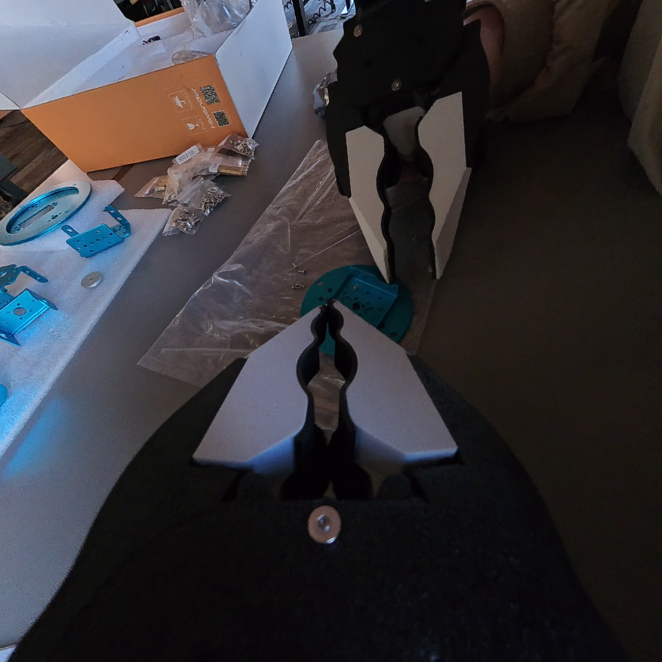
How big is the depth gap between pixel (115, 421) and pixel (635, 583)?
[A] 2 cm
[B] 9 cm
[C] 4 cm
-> B
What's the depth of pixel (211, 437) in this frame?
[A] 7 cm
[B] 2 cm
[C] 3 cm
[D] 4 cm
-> A
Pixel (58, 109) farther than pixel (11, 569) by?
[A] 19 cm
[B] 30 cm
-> A
